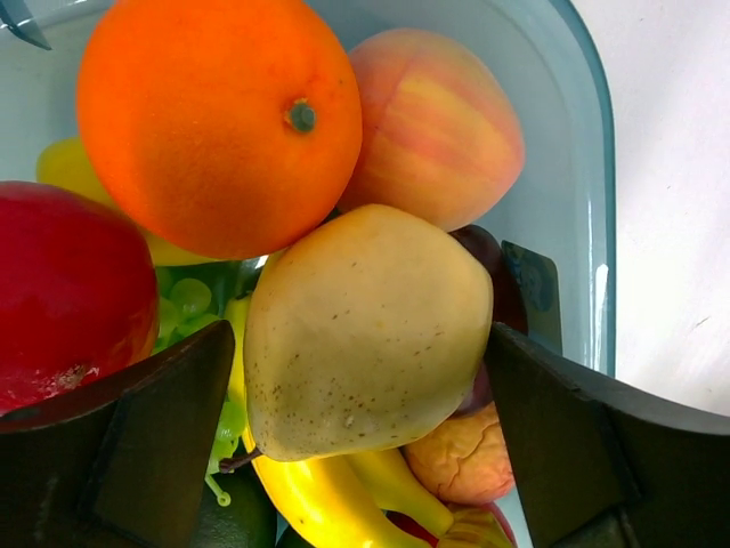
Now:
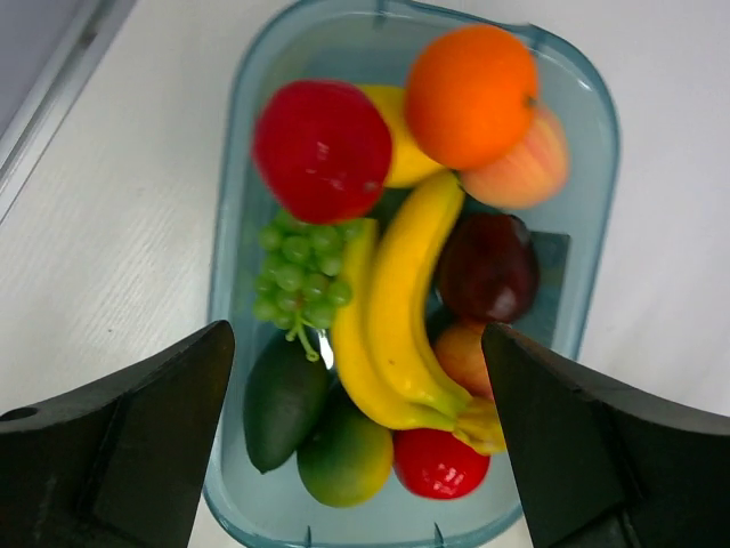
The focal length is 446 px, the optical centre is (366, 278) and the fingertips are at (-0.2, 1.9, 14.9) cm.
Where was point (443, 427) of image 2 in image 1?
out of view
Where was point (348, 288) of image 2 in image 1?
[241, 410]
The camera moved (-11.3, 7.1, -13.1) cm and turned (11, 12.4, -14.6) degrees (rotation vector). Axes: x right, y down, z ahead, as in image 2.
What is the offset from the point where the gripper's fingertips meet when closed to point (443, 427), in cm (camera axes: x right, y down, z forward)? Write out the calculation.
Match in image 1: out of view, so can't triangulate
Estimated depth ≈ 30.6 cm
Right of the camera = (x − centre x) × depth / focal length = (443 − 366) × 30.6 / 446 = 5.3 cm
Down from the camera = (y − centre y) × depth / focal length = (427 − 278) × 30.6 / 446 = 10.2 cm
Offset = (right, down, depth) − fingertips = (5.3, 10.2, 30.6) − (-0.2, 1.9, 14.9) = (5.5, 8.3, 15.7) cm
Between the fingers? no
